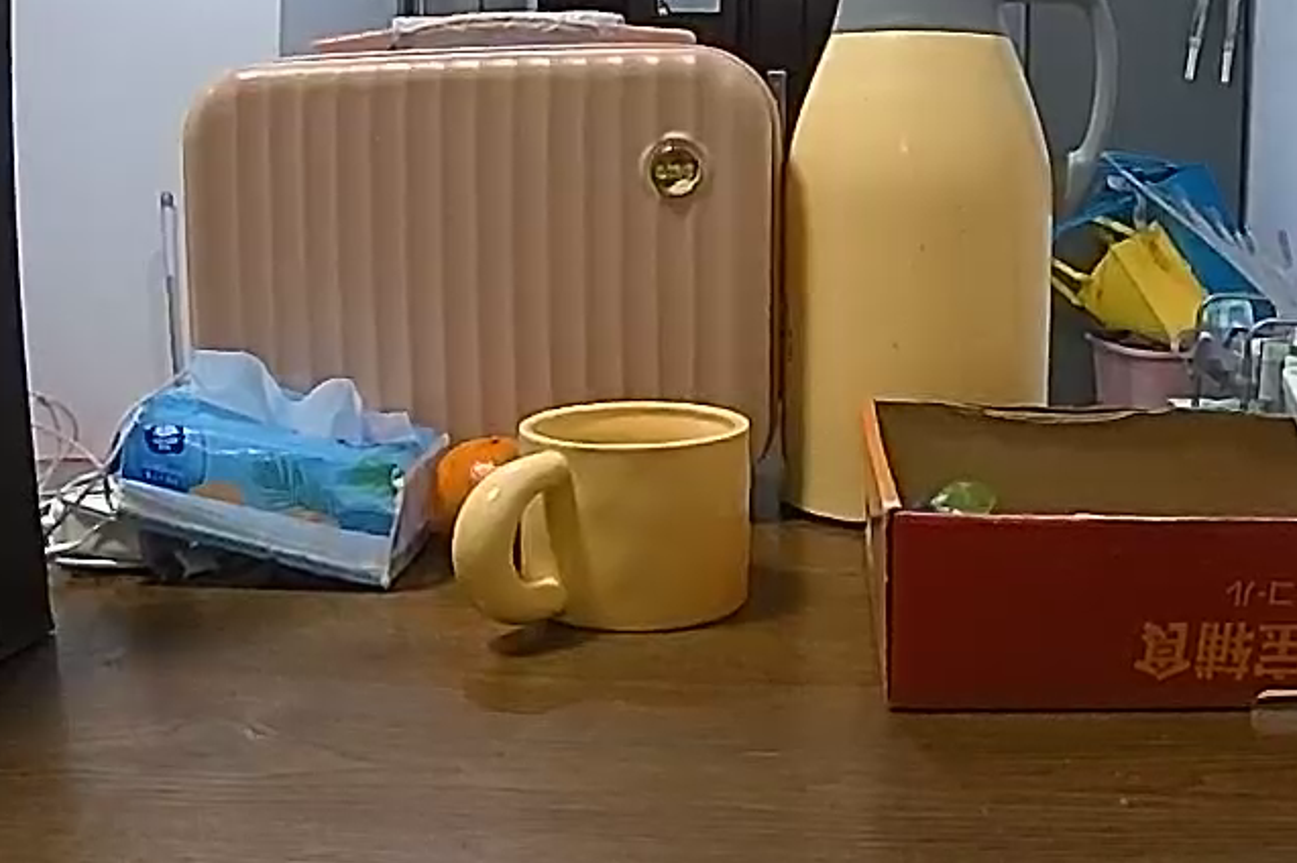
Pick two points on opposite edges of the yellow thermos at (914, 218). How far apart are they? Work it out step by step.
Real size ≈ 13.9 cm
Edges: (785, 189), (1051, 249)
Apparent size = √((1051 − 785)² + (249 − 189)²) = 273 px
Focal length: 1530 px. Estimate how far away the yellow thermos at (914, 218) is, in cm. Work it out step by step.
Depth = focal length × real size ÷ apparent size = 1530 × 13.9 ÷ 273 = 77.9 cm
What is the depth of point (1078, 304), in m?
3.210
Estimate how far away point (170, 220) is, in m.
2.834
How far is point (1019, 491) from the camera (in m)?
0.729
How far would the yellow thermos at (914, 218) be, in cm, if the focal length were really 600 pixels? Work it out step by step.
Depth = focal length × real size ÷ apparent size = 600 × 13.9 ÷ 273 = 30.5 cm
